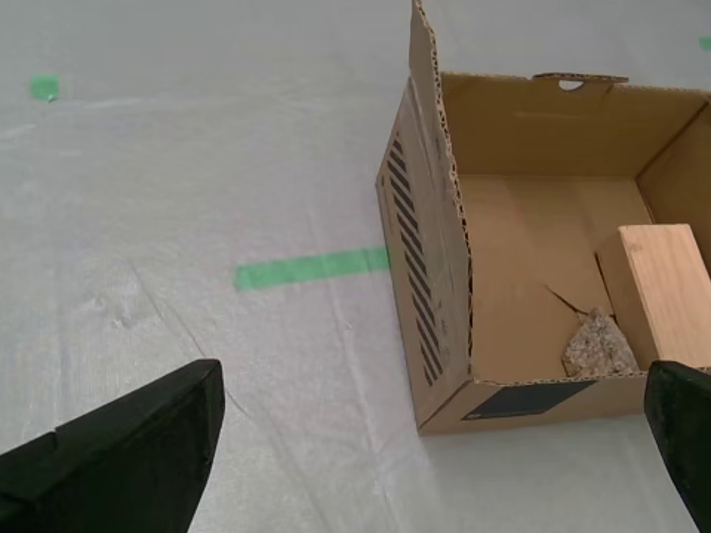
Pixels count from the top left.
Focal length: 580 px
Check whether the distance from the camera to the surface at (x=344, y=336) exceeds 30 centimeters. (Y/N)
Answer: Y
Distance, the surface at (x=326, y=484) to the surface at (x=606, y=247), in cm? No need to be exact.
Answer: Around 26 centimeters.
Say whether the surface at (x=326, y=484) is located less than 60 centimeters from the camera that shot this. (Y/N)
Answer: Y
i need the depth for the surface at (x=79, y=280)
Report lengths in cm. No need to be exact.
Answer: Somewhere near 37 centimeters.
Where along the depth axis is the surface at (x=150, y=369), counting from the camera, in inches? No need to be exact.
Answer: Close to 14 inches.
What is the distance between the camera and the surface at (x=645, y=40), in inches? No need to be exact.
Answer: It's roughly 24 inches from the lens.
